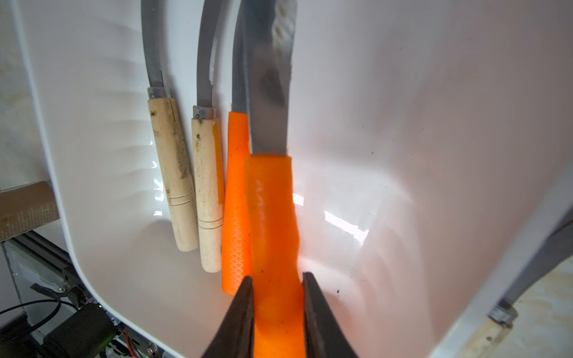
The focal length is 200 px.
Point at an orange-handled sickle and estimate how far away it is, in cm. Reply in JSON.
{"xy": [279, 295], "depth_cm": 7.8}
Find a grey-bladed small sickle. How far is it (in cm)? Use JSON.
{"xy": [269, 121], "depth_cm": 6.8}
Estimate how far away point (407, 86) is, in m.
0.12
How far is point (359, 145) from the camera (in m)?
0.13
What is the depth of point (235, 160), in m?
0.15
